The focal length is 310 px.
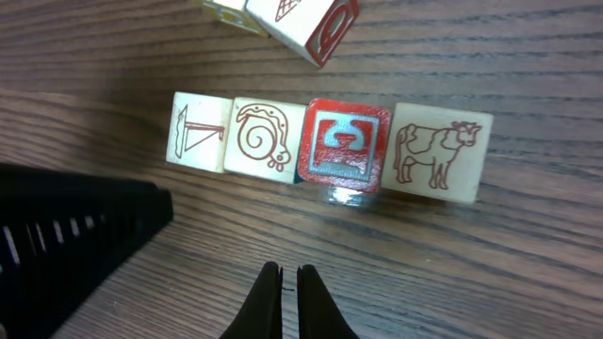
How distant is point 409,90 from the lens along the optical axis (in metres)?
0.129

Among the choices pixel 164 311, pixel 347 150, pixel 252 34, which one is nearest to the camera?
pixel 347 150

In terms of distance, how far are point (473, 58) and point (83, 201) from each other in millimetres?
153

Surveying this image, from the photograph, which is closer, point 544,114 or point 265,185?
point 544,114

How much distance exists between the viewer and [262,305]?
67mm

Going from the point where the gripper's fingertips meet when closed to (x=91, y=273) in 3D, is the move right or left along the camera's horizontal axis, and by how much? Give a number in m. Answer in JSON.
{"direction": "left", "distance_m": 0.072}

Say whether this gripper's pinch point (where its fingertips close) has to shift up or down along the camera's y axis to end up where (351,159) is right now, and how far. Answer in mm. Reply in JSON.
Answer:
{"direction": "up", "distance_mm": 38}

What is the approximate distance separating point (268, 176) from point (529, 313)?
115 millimetres

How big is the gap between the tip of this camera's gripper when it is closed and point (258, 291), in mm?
24

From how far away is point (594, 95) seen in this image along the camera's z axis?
110 millimetres

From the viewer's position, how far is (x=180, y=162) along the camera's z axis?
0.129 metres

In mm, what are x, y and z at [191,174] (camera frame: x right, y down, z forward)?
(-57, 4, 162)

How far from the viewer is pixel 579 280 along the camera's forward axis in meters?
0.113

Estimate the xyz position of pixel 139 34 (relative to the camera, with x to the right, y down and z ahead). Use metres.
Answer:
(-0.089, -0.075, 0.170)

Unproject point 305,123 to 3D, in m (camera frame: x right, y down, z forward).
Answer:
(0.003, -0.016, 0.112)

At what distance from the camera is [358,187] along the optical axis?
10.7cm

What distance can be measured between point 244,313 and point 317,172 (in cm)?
5.8

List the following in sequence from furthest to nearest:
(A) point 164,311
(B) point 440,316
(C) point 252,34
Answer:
(A) point 164,311
(C) point 252,34
(B) point 440,316

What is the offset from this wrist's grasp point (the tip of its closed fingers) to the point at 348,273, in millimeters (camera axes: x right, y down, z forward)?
(23, 13, 44)

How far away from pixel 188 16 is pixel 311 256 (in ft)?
0.455

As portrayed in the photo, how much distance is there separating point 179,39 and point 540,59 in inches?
6.50

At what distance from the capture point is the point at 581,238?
113 millimetres

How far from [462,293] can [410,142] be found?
7.1 cm

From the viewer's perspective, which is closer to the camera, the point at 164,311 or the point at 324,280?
the point at 324,280

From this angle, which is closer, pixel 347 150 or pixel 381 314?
pixel 347 150

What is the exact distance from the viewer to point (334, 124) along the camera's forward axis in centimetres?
10.9

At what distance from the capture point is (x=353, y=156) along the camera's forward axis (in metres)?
0.107
